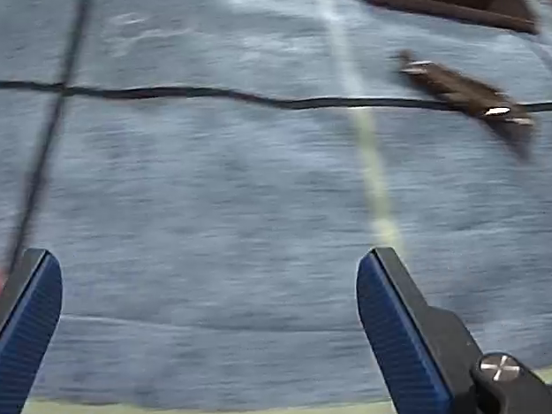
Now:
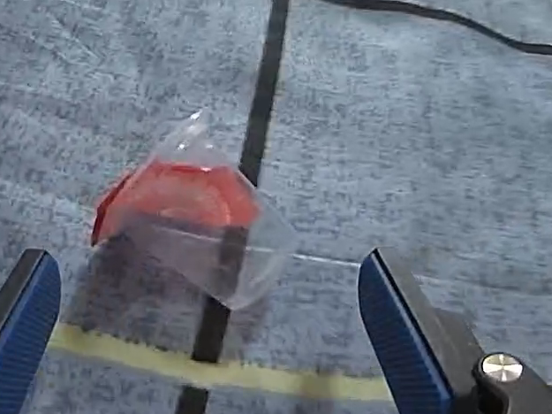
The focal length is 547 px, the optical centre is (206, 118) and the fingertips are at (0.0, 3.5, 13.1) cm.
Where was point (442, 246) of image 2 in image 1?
[176, 298]
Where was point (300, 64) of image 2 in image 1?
[69, 158]
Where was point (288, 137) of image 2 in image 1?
[52, 222]
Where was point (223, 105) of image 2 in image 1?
[3, 202]
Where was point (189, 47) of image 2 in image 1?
out of view
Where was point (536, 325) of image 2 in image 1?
[273, 359]
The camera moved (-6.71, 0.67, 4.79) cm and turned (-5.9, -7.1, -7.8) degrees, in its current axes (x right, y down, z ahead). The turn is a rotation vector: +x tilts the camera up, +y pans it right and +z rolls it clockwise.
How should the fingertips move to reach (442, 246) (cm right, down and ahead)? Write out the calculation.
In image 1: (176, 298)
Lens distortion: too large to triangulate
Depth by eye ≈ 15.4 cm
Right of the camera ≈ 7.2 cm
Down from the camera ≈ 3.9 cm
Offset = (right, down, depth) − fingertips = (7.2, 3.9, 15.4) − (0.0, 3.5, 13.1) = (7.2, 0.4, 2.3) cm
Would closing now pinch that exact spot? no
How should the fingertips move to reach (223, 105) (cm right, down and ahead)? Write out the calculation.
In image 1: (3, 202)
Lens distortion: too large to triangulate
Depth by eye ≈ 18.2 cm
Right of the camera = (x − centre x) × depth / focal length = (223 − 206) × 18.2 / 547 = 0.6 cm
Down from the camera = (y − centre y) × depth / focal length = (105 − 118) × 18.2 / 547 = -0.4 cm
Offset = (right, down, depth) − fingertips = (0.6, -0.4, 18.2) − (0.0, 3.5, 13.1) = (0.6, -3.9, 5.1) cm
Would closing now pinch that exact spot? no
